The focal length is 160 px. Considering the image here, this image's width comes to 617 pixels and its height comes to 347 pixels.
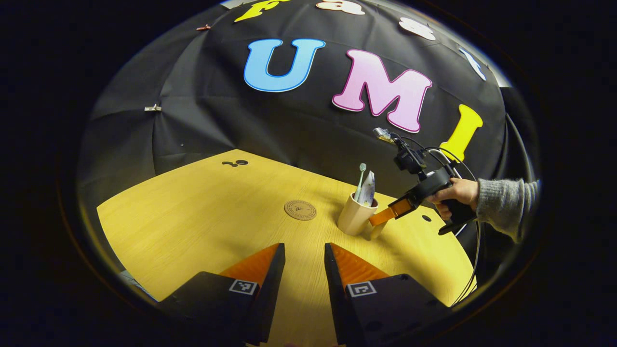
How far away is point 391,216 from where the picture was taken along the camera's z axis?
0.289 metres

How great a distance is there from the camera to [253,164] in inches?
24.36

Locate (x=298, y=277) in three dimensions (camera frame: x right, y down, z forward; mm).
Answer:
(-17, 199, 214)

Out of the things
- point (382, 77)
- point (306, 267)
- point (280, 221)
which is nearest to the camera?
point (306, 267)

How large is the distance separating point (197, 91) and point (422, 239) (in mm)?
1205

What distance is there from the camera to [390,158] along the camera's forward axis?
21.92 inches

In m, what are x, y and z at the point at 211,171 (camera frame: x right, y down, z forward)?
(-0.341, -0.022, 0.472)

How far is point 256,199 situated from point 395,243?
0.430 meters

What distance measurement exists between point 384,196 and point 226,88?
92.3cm

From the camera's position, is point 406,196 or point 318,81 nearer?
point 406,196

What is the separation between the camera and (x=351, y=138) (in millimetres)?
554

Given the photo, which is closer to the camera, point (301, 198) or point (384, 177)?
point (301, 198)

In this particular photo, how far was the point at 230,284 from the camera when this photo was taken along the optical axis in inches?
2.52

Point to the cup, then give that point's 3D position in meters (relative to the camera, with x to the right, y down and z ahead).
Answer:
(354, 218), at (0.110, 0.111, 0.342)

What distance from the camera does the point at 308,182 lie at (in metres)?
0.607

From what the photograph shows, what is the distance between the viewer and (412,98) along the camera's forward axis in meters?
0.411

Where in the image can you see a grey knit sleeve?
[501,205]

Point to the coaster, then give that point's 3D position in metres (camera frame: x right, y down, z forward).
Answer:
(300, 210), at (-0.022, 0.107, 0.423)

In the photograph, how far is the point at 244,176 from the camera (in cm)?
50.9

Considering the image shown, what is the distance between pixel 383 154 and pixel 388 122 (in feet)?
0.493
